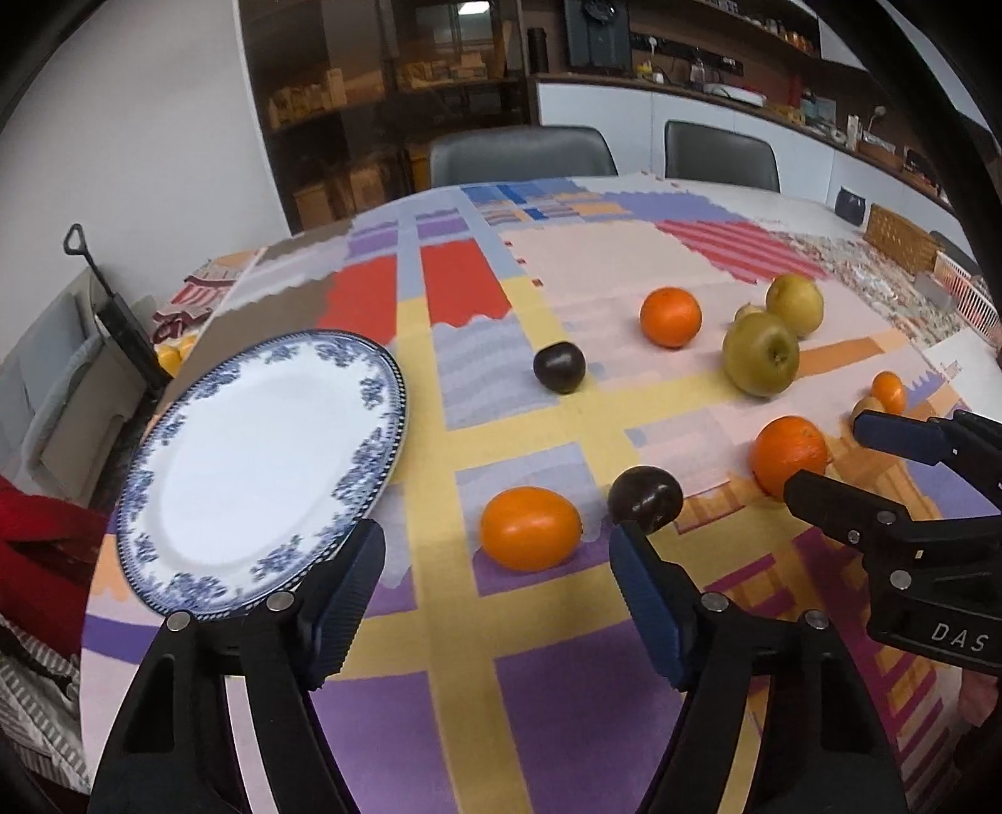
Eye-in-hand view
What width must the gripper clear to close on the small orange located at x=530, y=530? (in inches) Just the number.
1.5

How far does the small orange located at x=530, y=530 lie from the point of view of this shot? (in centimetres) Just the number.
12.9

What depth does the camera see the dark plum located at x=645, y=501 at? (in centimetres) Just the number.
13.4

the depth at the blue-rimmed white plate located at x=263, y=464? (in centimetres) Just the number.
18.8

